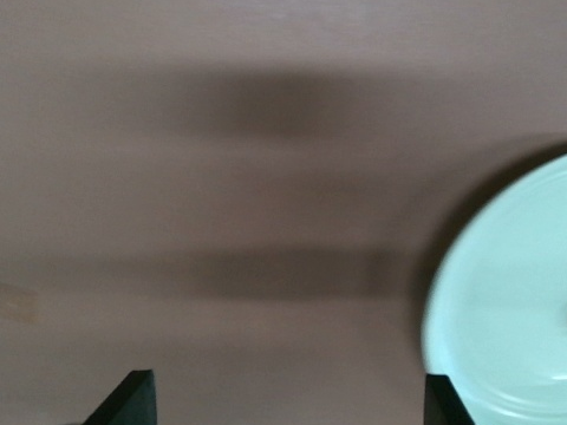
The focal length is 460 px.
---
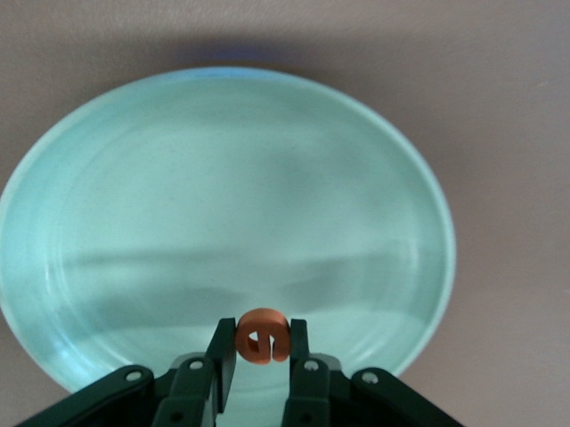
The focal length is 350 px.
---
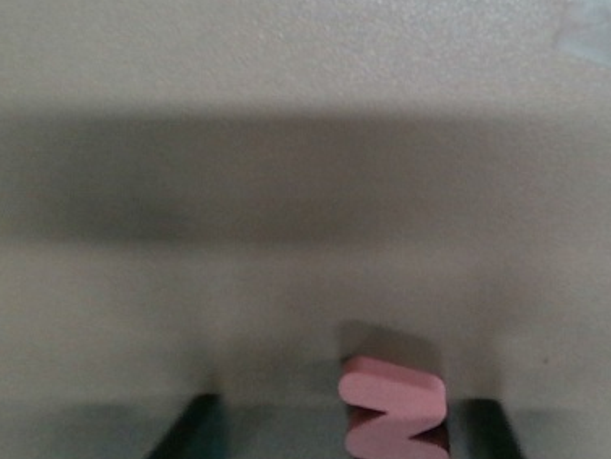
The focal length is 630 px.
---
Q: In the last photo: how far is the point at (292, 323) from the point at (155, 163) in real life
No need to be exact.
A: 5 centimetres.
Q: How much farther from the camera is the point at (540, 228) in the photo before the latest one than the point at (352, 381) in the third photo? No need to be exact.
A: 4 centimetres.
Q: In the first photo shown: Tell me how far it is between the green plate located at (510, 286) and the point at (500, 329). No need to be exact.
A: 3 centimetres.
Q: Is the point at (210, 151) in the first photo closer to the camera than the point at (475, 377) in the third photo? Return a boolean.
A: False
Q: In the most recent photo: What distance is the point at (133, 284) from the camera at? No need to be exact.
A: 15 centimetres.
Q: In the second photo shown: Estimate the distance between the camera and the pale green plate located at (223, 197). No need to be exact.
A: 15 centimetres.
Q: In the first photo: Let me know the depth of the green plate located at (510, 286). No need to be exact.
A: 25 centimetres.
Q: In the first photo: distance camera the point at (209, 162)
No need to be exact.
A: 24 centimetres.
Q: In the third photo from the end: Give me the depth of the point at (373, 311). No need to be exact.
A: 26 centimetres.
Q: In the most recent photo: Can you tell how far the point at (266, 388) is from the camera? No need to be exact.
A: 16 centimetres.
